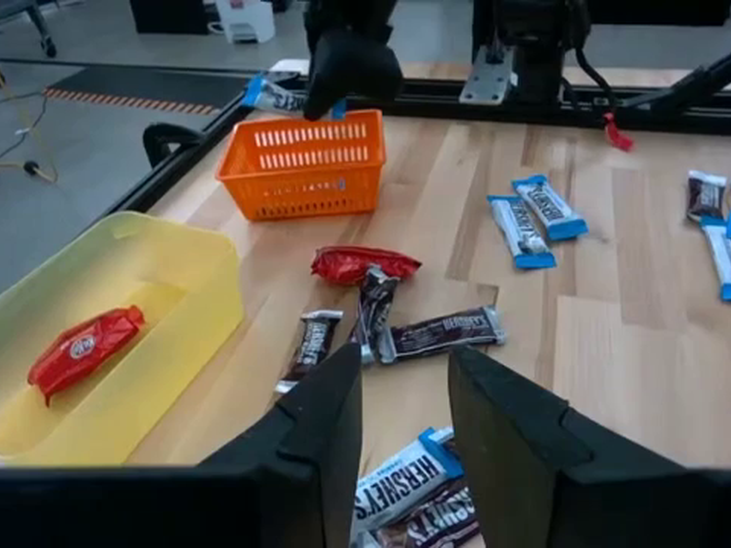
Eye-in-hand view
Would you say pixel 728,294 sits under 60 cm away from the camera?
Yes
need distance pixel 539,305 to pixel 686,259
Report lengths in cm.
My estimate is 13.1 cm.
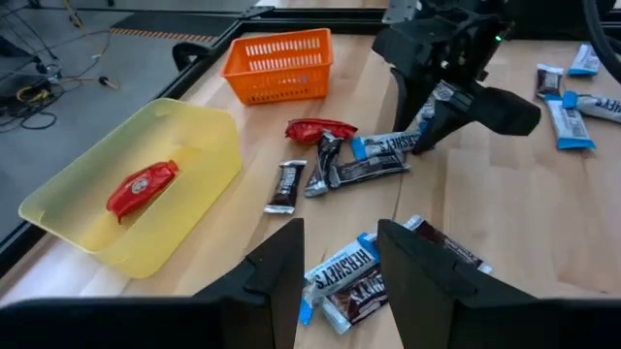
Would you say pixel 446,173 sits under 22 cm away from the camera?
No
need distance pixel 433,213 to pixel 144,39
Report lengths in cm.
My estimate is 338.1 cm.
